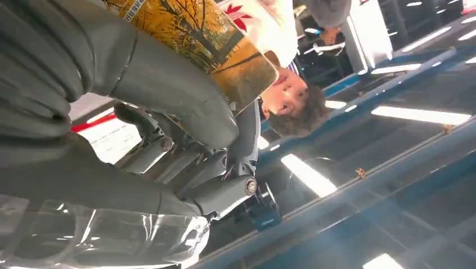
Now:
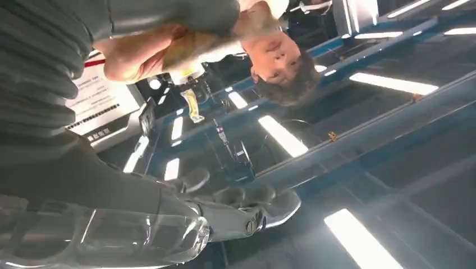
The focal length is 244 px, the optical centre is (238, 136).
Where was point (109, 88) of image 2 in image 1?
[135, 136]
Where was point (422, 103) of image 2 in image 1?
[456, 134]
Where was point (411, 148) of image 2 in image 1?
[451, 183]
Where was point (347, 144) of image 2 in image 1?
[378, 181]
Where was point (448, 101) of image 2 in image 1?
out of view
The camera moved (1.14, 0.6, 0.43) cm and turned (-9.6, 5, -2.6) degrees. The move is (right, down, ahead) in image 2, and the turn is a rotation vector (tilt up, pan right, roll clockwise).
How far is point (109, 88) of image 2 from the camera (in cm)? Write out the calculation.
Same point in image 1: (135, 136)
Lens distortion: small
With the camera's turn undone = (135, 136) rotated by (9.6, -5, 2.6) degrees = (108, 88)
Shift in x = 108 - 109 = -1 px, too small to triangulate
Estimated depth ~ 662.1 cm
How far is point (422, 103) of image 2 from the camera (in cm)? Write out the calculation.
Same point in image 1: (456, 134)
Lens distortion: small
With the camera's turn undone = (456, 134) rotated by (9.6, -5, 2.6) degrees = (423, 103)
Shift in x = 423 - 422 = 1 px, too small to triangulate
Estimated depth ~ 252.6 cm
